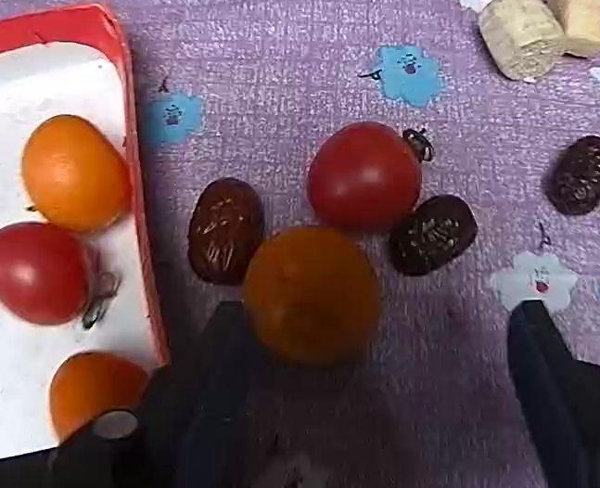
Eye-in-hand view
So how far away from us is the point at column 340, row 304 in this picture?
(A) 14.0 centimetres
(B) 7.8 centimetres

A

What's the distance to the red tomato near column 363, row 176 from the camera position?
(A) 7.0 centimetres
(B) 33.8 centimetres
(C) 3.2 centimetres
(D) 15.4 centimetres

D

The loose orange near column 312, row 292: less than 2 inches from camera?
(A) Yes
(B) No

B

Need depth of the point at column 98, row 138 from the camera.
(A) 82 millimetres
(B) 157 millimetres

B

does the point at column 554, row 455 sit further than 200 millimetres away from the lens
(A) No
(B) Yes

A

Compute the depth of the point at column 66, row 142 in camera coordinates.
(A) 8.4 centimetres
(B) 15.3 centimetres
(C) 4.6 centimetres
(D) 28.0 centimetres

B

